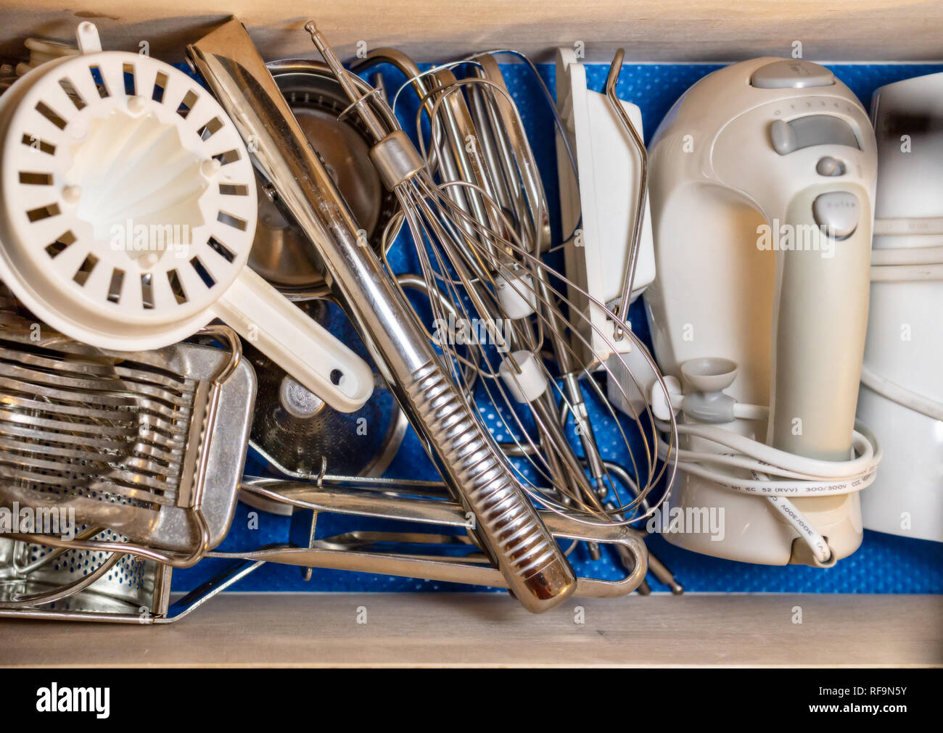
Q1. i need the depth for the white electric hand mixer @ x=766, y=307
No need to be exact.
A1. 41 centimetres

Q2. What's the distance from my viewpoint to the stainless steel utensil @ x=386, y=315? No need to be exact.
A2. 36 centimetres

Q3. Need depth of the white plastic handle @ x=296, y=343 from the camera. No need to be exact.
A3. 37 centimetres

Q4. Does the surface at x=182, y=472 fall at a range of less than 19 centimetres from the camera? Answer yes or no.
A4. no

